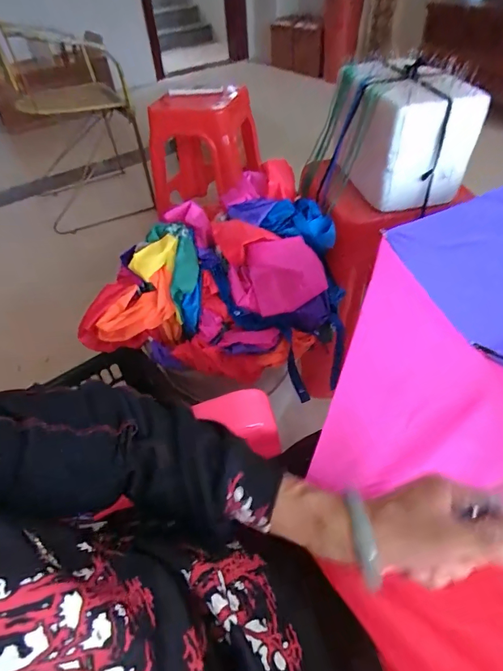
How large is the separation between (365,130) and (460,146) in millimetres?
161

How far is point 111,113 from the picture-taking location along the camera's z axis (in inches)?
56.82

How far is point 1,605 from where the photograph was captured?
0.165 m

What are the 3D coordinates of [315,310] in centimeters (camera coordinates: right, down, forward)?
(11.5, -4.4, 69.3)

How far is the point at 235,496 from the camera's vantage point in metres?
0.309

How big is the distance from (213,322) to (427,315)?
0.372 m

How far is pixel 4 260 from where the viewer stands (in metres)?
1.607

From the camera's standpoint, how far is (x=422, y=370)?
46.8 cm

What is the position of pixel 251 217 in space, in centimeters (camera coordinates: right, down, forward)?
(0.1, -21.6, 71.0)

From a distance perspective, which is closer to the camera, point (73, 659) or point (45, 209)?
point (73, 659)

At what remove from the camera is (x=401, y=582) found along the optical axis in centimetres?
32.2

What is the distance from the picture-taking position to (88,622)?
0.185 metres

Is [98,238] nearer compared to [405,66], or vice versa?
[405,66]

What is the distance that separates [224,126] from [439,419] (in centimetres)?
123.2

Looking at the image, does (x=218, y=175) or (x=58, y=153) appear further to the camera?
(x=58, y=153)

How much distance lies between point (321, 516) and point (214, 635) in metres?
0.104

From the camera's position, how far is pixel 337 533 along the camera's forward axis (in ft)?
0.923

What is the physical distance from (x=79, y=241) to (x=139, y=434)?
1.472m

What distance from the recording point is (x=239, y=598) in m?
0.273

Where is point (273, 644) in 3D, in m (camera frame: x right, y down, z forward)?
(0.015, 0.203, 0.254)

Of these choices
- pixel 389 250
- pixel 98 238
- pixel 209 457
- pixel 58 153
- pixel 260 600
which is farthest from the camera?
pixel 58 153

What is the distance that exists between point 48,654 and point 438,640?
0.277 meters

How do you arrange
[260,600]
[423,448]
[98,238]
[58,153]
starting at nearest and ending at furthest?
[260,600], [423,448], [98,238], [58,153]
